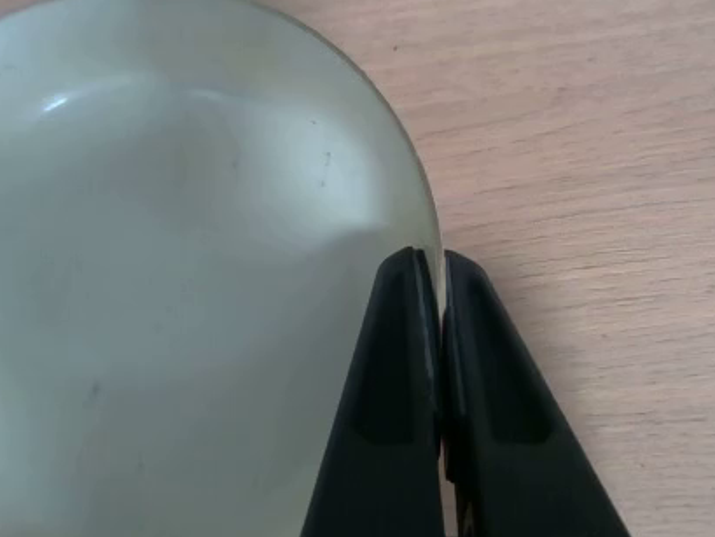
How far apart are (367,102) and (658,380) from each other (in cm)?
9.6

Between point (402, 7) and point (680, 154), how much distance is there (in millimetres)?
90

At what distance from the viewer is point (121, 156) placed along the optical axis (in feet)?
0.534

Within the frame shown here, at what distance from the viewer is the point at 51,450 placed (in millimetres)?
152

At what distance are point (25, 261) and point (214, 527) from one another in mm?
88

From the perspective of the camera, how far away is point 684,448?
5.00 inches

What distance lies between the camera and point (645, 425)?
0.425ft

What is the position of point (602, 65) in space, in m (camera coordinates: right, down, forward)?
(0.069, -0.057, 0.159)

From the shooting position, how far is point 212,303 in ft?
0.503

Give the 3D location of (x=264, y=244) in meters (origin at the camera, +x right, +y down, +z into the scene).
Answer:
(-0.024, -0.006, 0.153)

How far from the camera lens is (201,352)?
0.152 m

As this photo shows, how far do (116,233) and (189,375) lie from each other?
0.146 feet

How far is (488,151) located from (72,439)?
0.438 feet

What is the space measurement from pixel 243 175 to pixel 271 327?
0.041 meters

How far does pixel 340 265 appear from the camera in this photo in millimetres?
146

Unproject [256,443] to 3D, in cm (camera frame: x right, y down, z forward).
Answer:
(-2.5, 4.4, 14.5)

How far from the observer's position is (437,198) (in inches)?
6.02

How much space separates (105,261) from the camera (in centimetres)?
16.0
